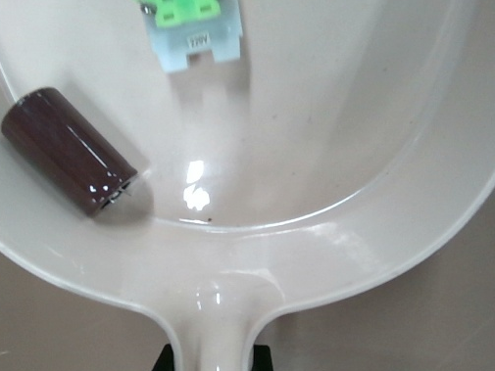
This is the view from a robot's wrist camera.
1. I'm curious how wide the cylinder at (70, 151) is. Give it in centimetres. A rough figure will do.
Approx. 3 cm
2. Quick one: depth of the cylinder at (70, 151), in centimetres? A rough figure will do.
Approx. 16 cm
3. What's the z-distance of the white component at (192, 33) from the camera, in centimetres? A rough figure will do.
Approx. 16 cm
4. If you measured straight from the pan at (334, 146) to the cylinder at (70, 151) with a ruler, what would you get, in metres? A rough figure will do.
Approx. 0.12 m
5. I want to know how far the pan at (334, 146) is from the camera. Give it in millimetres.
Approx. 169 mm
